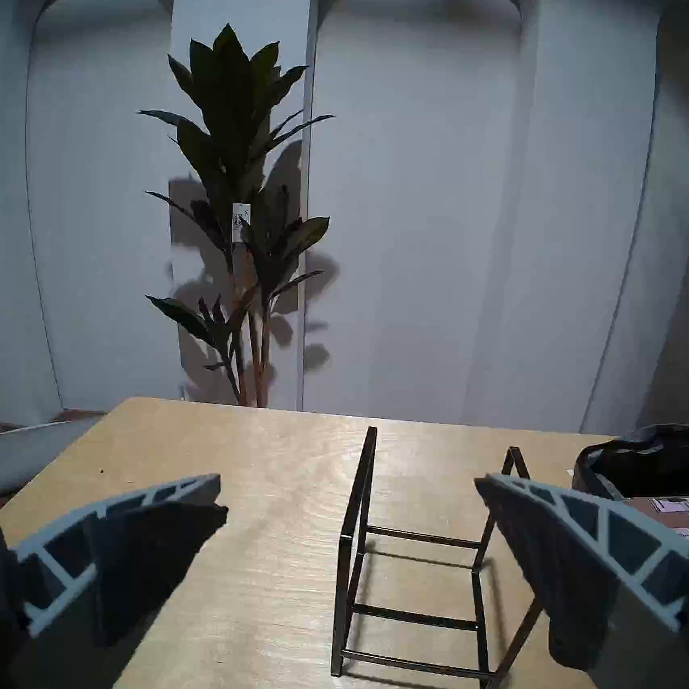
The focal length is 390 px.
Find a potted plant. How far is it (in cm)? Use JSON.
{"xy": [236, 88], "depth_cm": 100.0}
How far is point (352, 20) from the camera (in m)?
1.31
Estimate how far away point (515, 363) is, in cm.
163.4
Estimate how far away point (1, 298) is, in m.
1.51
